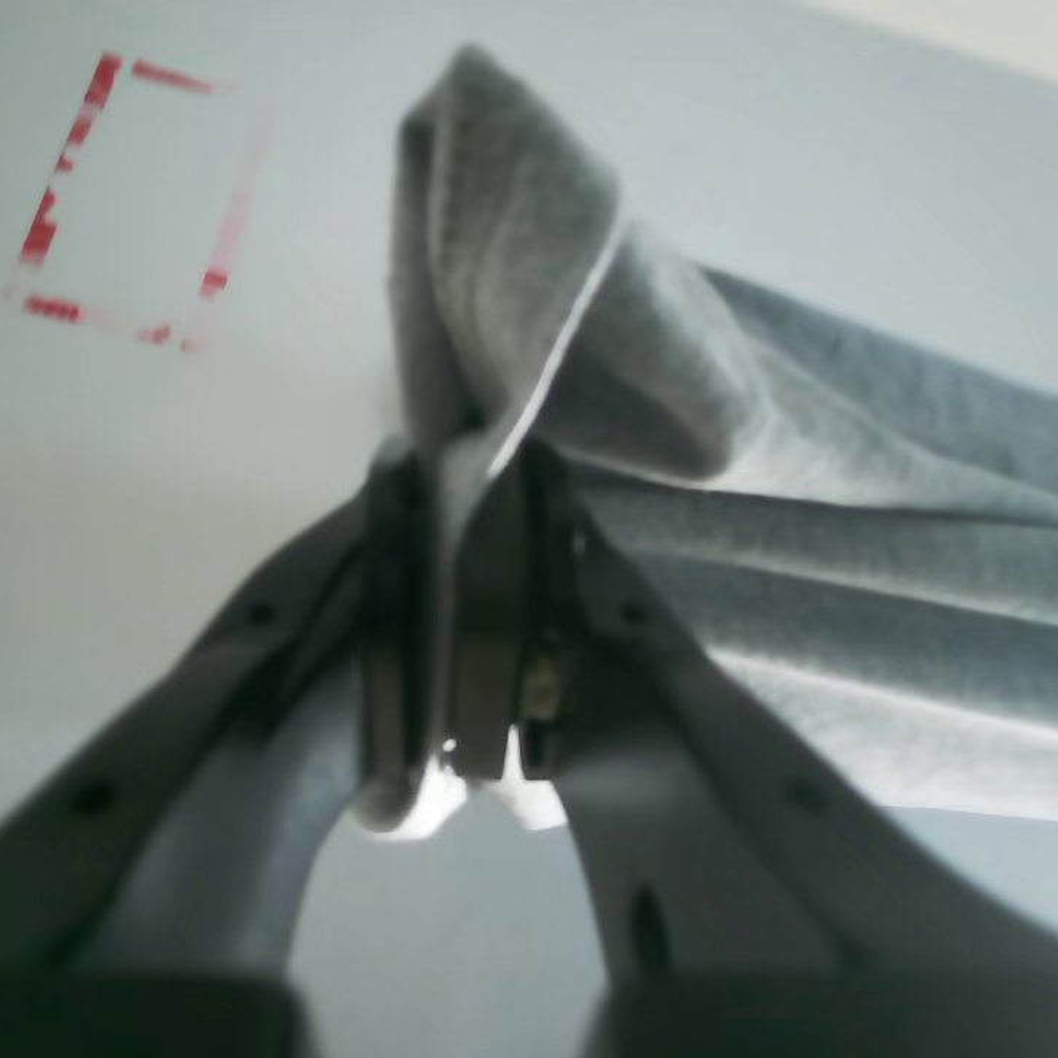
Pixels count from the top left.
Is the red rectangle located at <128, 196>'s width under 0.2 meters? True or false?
true

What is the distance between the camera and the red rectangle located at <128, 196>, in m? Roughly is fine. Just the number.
0.36

